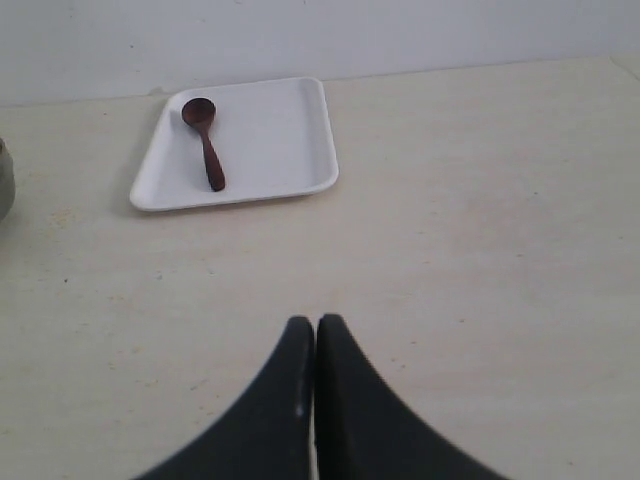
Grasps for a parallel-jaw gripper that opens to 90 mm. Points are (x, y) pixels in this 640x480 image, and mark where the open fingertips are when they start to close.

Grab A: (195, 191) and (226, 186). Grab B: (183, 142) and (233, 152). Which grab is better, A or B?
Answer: B

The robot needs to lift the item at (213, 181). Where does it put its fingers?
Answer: [[193, 146], [219, 141]]

